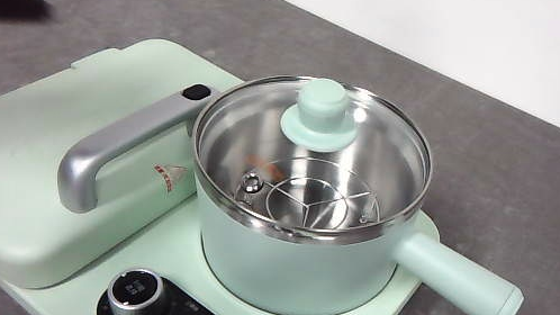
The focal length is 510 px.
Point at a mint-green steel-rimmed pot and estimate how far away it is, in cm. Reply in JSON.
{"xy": [313, 169], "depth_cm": 38.7}
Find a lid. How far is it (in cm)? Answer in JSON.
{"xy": [362, 176], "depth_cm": 38.2}
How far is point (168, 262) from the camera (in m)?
0.362
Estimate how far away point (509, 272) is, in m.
0.481
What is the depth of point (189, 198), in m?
0.404
